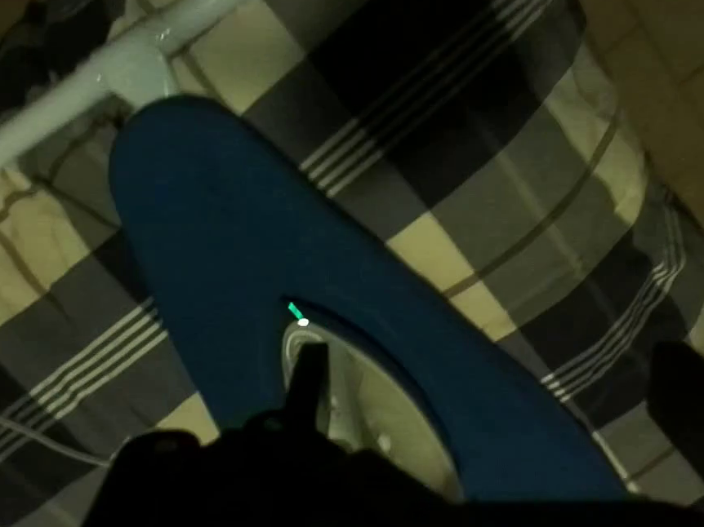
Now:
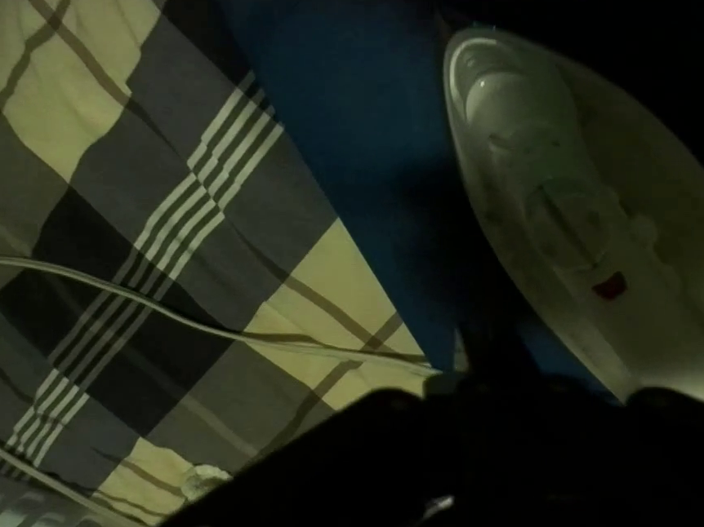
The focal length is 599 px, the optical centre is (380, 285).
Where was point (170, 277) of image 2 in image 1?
[55, 417]
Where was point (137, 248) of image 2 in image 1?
[31, 395]
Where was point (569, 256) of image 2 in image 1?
hidden
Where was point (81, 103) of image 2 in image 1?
[5, 287]
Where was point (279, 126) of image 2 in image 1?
[164, 332]
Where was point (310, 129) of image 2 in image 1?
[187, 339]
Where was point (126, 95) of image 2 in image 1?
[46, 290]
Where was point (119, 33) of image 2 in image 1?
[51, 251]
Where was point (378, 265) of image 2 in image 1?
[220, 425]
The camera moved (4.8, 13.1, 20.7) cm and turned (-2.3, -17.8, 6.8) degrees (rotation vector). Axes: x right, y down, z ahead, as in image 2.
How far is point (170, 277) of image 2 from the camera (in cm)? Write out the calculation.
In image 1: (55, 417)
Lens distortion: small
Without the rotation = (55, 417) rotated by (2.3, 17.8, -6.8) degrees = (282, 403)
Disparity in y = 403 - 277 = 126 px
Pixels from centre = 403 - 285 = 118 px
Depth = (focal length * move down - pixels from centre * move ahead) / disparity = (599 * 13.1 - 118 * 20.7) / 126 = (7846.9 - 2442.6) / 126 = 5404.3 / 126 = 42.9 cm
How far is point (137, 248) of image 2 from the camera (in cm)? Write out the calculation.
In image 1: (31, 395)
Lens distortion: small
Without the rotation = (31, 395) rotated by (2.3, 17.8, -6.8) degrees = (261, 385)
Disparity in y = 385 - 248 = 137 px
Pixels from centre = 385 - 285 = 100 px
Depth = (focal length * move down - pixels from centre * move ahead) / disparity = (599 * 13.1 - 100 * 20.7) / 137 = (7846.9 - 2070) / 137 = 5776.9 / 137 = 42.2 cm
